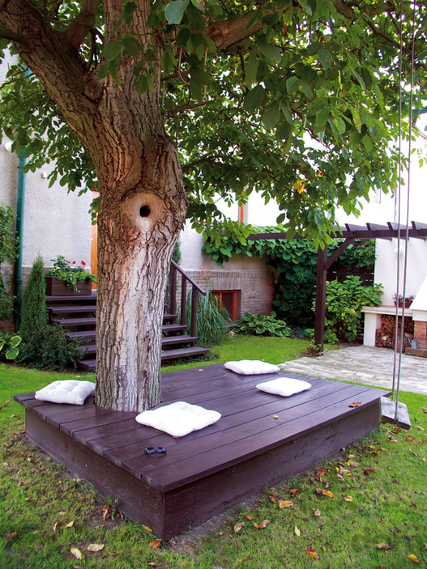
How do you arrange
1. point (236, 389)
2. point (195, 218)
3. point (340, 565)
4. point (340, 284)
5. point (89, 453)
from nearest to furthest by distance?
point (340, 565) < point (89, 453) < point (236, 389) < point (195, 218) < point (340, 284)

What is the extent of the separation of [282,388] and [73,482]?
1708 mm

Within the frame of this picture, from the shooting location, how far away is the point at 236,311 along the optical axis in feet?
32.2

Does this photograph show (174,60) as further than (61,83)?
No

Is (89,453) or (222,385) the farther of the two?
(222,385)

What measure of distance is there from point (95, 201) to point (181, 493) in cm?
336

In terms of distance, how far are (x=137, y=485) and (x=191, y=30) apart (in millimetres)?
2172

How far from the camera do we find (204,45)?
2619 mm

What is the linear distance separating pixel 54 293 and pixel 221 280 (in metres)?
3.93

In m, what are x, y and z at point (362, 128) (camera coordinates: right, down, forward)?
(0.87, -0.91, 2.47)

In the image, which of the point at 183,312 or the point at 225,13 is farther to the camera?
the point at 183,312

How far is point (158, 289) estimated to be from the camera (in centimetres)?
306

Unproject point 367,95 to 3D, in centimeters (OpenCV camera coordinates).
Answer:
(140, -171, 383)

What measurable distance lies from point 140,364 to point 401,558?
1873 millimetres

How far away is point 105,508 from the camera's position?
2.34 meters

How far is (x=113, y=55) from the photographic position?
1905 millimetres

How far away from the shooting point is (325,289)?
789 centimetres

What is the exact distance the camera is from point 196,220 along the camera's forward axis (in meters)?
4.50

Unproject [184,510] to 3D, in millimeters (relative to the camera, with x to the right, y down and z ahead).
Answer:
(-149, 1150, 2152)

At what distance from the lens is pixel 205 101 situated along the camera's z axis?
3.64 metres

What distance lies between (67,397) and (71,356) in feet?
7.74

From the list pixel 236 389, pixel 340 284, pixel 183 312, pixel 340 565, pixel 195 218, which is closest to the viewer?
pixel 340 565

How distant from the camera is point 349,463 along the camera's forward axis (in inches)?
122
